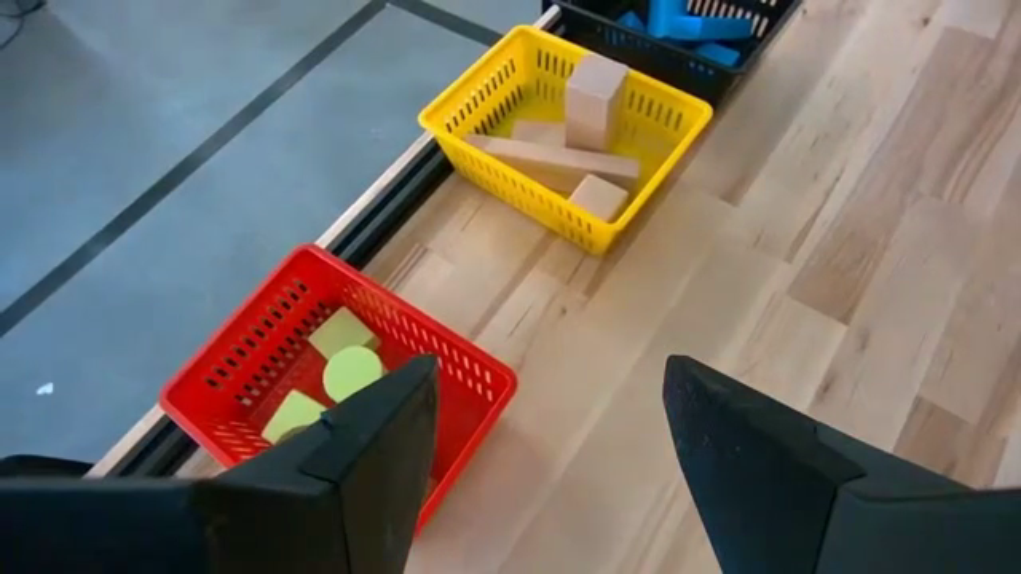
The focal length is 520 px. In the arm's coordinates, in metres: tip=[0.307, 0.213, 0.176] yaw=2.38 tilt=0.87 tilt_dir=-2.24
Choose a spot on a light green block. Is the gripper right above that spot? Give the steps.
Light green block: pixel (342, 334)
Where the gripper would land: (575, 501)
Error right in the picture ≈ -0.135 m
Error up in the picture ≈ 0.094 m
Picture right, in the arm's axes = (cos(yaw), sin(yaw)) = (cos(2.38), sin(2.38)) = (-0.724, 0.690)
Picture up, in the arm's axes = (-sin(yaw), cos(yaw)) = (-0.690, -0.724)
Move = error right × picture right + error up × picture up = -0.135 × (-0.724, 0.690) + 0.094 × (-0.690, -0.724) = (0.033, -0.161) m
Target = tip + move = (0.307, 0.213) + (0.033, -0.161) = (0.340, 0.052) m
Distance to move = √(0.033² + (-0.161)²) = 0.164 m
Lined up (within 0.02 m)? 0.164 ≥ 0.02, so no
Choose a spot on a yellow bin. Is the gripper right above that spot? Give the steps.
Yellow bin: pixel (508, 90)
Where the gripper would land: (575, 501)
Error right in the picture ≈ -0.034 m
Error up in the picture ≈ 0.279 m
Picture right, in the arm's axes = (cos(yaw), sin(yaw)) = (cos(2.38), sin(2.38)) = (-0.724, 0.690)
Picture up, in the arm's axes = (-sin(yaw), cos(yaw)) = (-0.690, -0.724)
Move = error right × picture right + error up × picture up = -0.034 × (-0.724, 0.690) + 0.279 × (-0.690, -0.724) = (-0.168, -0.225) m
Target = tip + move = (0.307, 0.213) + (-0.168, -0.225) = (0.139, -0.012) m
Distance to move = √((-0.168)² + (-0.225)²) = 0.281 m
Lined up (within 0.02 m)? 0.281 ≥ 0.02, so no
